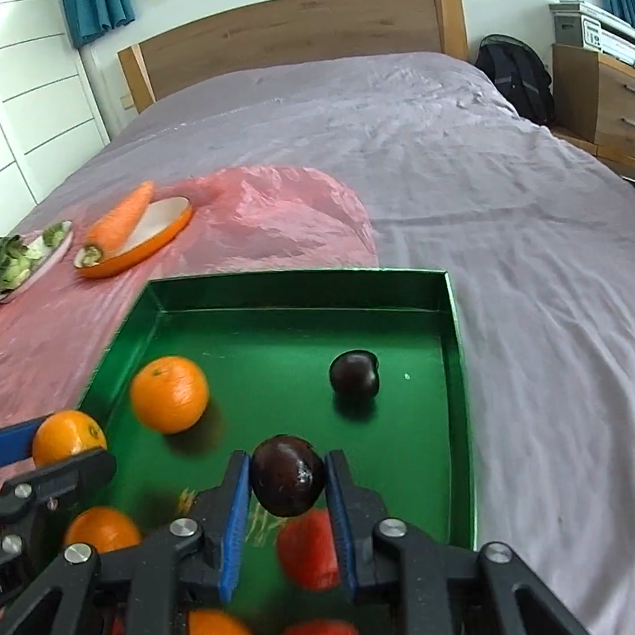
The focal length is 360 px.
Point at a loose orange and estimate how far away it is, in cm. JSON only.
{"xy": [169, 393], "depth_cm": 18.1}
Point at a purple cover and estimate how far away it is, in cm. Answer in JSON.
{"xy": [556, 260], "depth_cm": 23.0}
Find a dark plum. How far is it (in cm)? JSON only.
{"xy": [287, 482], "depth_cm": 10.0}
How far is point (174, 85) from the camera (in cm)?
119.8
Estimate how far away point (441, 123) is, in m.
0.544
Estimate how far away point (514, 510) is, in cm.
13.4
